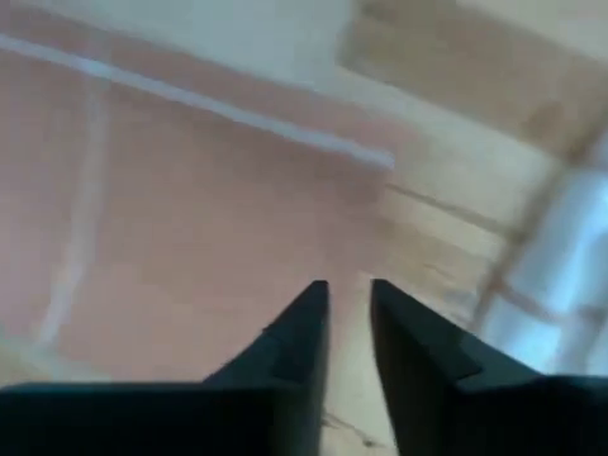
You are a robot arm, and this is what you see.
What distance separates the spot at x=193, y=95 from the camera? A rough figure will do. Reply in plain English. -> Roughly 207 mm from the viewpoint.
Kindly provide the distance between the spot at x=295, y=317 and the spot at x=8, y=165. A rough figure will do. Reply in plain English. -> Estimated: 230 mm.
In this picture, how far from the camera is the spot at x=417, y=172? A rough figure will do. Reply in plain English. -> Depth: 194 mm.
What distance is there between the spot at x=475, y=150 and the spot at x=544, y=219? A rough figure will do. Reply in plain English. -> That's roughly 46 mm.
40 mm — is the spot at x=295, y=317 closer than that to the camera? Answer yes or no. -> No
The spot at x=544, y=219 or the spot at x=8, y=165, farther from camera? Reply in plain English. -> The more distant is the spot at x=8, y=165.
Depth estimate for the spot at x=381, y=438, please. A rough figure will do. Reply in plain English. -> Estimated at 225 mm.
